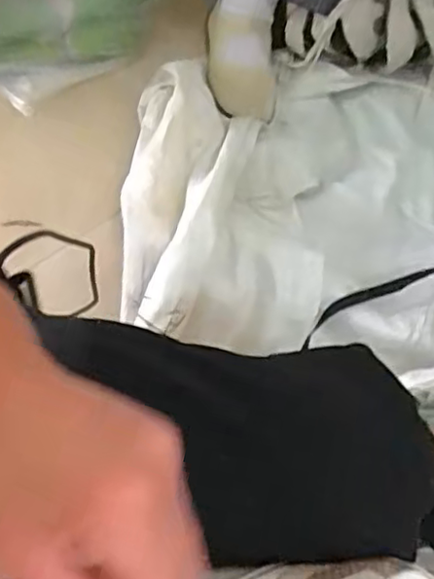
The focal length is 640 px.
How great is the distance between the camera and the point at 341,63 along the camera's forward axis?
3.097 ft

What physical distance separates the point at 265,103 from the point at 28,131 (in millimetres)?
350

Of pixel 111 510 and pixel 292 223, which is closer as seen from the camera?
pixel 111 510

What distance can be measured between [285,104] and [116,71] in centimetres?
25.4

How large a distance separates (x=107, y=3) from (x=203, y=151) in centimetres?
31.0

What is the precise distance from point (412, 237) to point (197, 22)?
459mm

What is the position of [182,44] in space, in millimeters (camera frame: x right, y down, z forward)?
(-55, -381, 979)

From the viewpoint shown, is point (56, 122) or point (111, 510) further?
point (56, 122)

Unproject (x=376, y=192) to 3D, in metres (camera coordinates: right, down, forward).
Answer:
(0.205, -0.130, 0.870)

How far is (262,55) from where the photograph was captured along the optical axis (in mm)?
967

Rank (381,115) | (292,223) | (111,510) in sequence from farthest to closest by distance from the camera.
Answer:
(381,115) → (292,223) → (111,510)

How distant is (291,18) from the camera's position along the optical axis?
891 mm

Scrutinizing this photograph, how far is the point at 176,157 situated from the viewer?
2.510 ft

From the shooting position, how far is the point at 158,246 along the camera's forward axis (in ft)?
2.330

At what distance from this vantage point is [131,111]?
2.977 ft

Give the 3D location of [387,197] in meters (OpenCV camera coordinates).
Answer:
(0.219, -0.123, 0.868)

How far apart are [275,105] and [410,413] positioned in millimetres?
699

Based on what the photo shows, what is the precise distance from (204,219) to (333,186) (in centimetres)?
25.0

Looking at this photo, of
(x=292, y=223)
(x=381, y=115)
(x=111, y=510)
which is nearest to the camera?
(x=111, y=510)

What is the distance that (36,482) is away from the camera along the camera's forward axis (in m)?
0.187

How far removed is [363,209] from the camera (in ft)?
2.871

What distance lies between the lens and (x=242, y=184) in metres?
0.838
